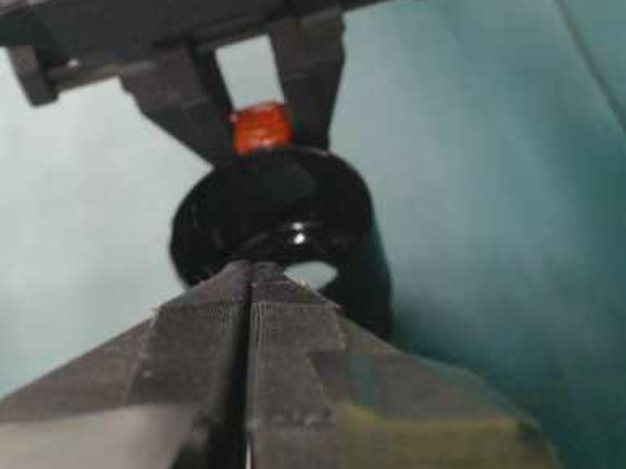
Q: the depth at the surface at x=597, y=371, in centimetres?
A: 37
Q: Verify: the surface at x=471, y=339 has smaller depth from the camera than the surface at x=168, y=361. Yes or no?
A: no
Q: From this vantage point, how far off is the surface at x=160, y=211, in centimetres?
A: 47
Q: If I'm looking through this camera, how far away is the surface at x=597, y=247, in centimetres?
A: 40
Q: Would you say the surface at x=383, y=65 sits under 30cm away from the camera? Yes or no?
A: no
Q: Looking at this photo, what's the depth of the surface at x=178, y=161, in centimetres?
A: 49
